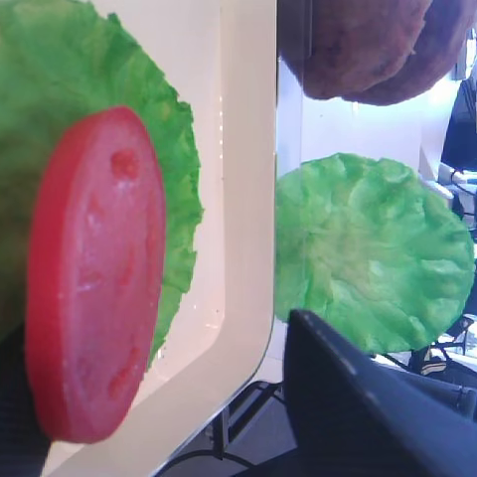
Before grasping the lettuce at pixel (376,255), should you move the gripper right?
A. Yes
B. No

A. Yes

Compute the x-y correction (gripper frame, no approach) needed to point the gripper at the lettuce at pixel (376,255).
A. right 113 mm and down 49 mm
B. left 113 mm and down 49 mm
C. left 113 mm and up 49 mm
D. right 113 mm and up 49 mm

A. right 113 mm and down 49 mm

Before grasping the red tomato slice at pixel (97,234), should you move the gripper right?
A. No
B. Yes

A. No

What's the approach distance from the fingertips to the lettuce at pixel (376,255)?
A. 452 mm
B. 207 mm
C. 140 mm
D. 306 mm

C. 140 mm

